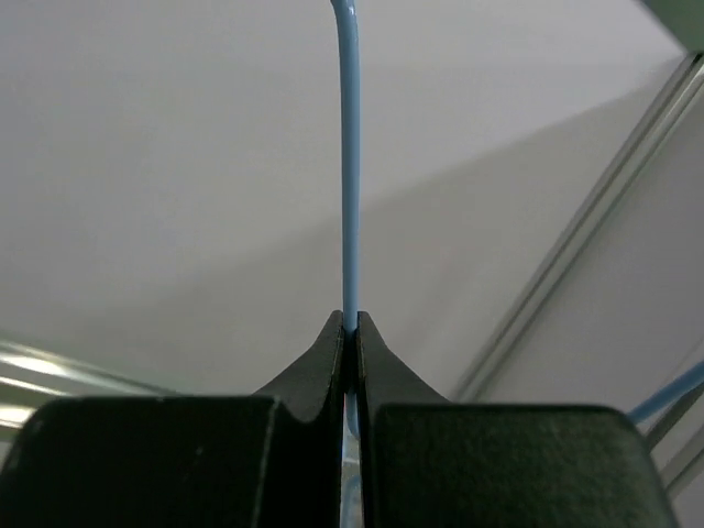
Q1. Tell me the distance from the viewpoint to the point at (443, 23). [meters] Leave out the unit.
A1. 0.45

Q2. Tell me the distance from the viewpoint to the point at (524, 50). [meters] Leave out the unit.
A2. 0.48

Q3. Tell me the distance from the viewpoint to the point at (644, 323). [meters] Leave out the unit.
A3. 0.48

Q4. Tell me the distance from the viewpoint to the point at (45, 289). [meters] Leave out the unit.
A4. 0.45

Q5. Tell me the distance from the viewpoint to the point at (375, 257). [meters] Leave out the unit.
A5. 0.54

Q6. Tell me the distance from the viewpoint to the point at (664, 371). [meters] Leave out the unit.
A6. 0.44

